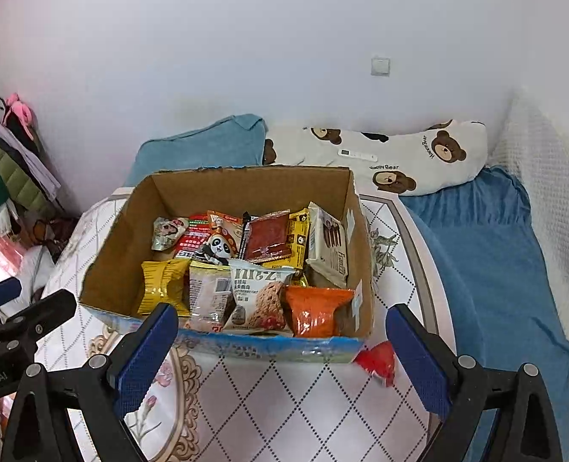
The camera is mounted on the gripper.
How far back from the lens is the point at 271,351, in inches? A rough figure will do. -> ~10 in
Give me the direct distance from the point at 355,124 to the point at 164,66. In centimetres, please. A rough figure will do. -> ~88 cm
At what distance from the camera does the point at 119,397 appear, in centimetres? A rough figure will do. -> ~5 cm
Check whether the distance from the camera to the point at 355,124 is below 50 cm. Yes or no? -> no
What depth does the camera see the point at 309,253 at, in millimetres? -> ~342 mm
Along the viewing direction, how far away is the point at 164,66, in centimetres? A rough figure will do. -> ~89 cm
